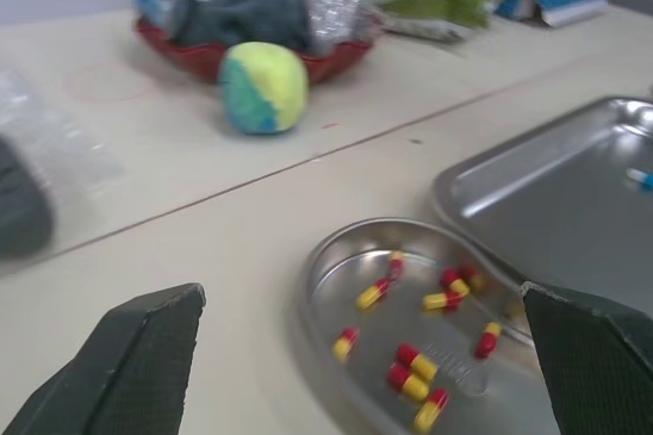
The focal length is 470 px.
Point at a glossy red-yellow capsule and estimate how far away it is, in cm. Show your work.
Pixel: (410, 356)
Endpoints: (398, 348), (435, 375)
Apparent size = sqrt((435 - 398)^2 + (375 - 348)^2) = 46 px
Physical size: about 2.1 cm
Distance = focal length * physical size / apparent size = 470 * 2.1 / 46 = 21.5 cm
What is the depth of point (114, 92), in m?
0.411
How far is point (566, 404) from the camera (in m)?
0.084
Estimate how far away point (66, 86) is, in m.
0.415
